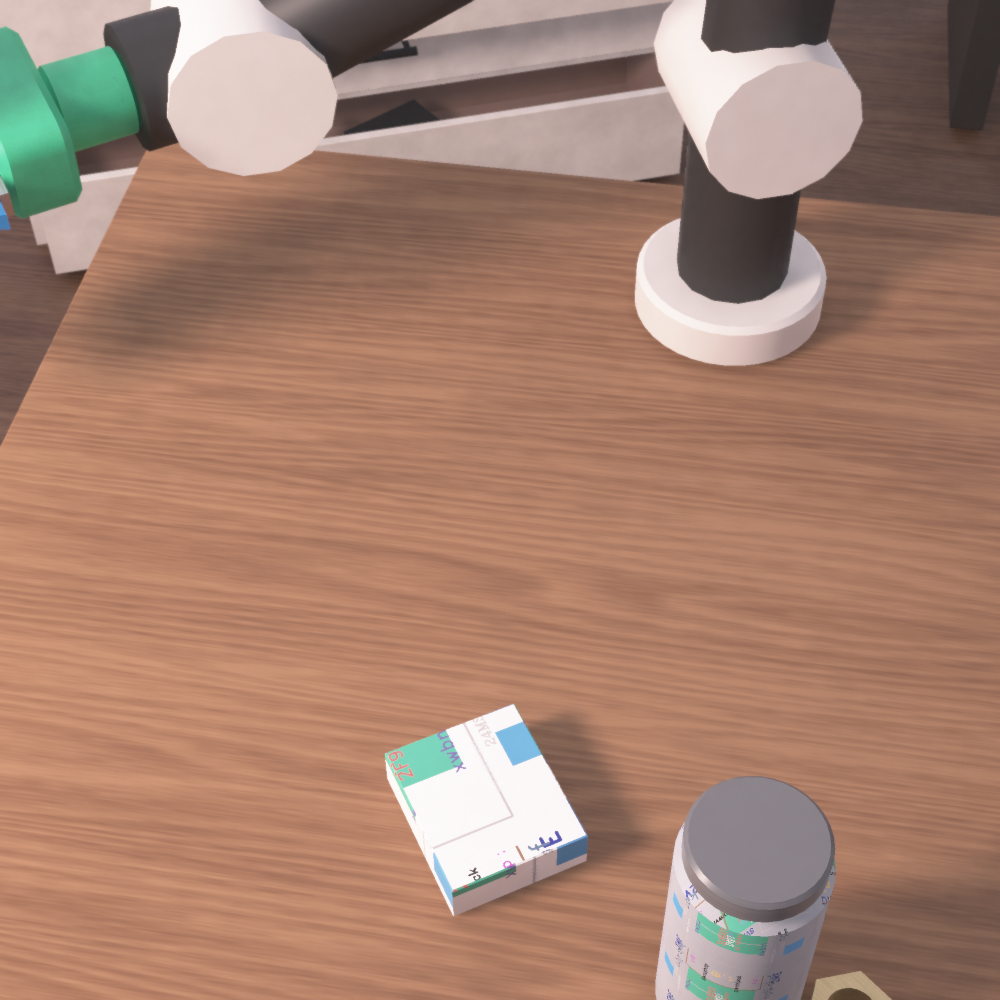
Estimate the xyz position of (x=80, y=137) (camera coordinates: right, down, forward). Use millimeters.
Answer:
(-235, -203, 939)

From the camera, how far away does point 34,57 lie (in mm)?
1768

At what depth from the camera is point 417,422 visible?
107.7 cm

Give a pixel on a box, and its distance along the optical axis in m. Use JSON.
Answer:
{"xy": [485, 809], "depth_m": 0.860}

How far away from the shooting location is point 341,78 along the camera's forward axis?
79.95 inches

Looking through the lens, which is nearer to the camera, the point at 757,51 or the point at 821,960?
the point at 821,960

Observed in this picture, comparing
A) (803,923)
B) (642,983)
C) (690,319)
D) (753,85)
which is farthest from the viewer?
(690,319)

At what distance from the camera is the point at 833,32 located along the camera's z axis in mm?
2414

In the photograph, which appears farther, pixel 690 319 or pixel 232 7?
pixel 690 319

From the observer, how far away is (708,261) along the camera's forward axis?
108.0cm

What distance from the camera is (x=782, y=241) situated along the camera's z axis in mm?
1073

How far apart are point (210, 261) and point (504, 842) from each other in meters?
0.521

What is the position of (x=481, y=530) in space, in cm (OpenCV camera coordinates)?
(-1.1, 1.9, 101.7)

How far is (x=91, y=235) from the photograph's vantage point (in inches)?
79.82

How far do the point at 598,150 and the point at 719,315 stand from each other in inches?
42.40

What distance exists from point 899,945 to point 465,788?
0.759 feet

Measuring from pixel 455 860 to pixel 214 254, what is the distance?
0.527 metres

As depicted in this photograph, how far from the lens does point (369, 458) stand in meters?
1.057
